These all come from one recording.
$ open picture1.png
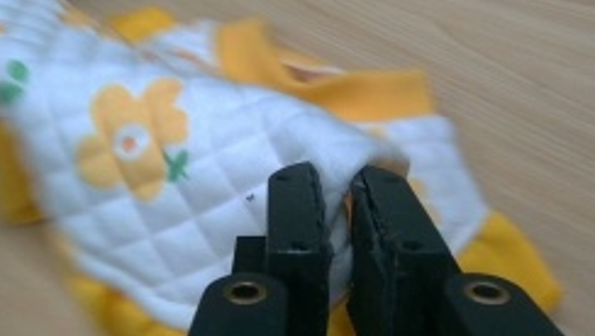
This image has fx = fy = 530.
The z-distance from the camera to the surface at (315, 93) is 20.3 centimetres.
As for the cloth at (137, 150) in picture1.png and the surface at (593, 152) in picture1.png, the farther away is the surface at (593, 152) in picture1.png.
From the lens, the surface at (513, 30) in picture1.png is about 25.2 centimetres away.
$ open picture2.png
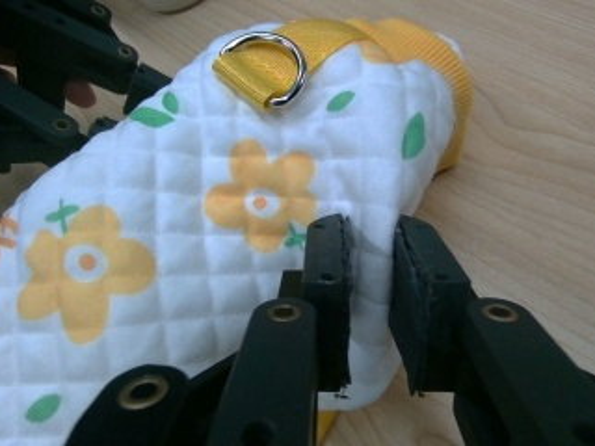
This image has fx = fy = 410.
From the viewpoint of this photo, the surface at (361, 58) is 10.8 centimetres away.
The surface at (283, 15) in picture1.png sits 28.3 centimetres from the camera.
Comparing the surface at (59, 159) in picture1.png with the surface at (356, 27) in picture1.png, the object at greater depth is the surface at (356, 27) in picture1.png.
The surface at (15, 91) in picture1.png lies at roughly 15.9 centimetres from the camera.
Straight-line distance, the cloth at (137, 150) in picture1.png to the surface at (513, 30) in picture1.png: 19.3 centimetres.
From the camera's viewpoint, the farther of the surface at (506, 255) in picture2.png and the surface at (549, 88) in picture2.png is the surface at (549, 88) in picture2.png.
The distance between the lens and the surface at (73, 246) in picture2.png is 10.3 centimetres.
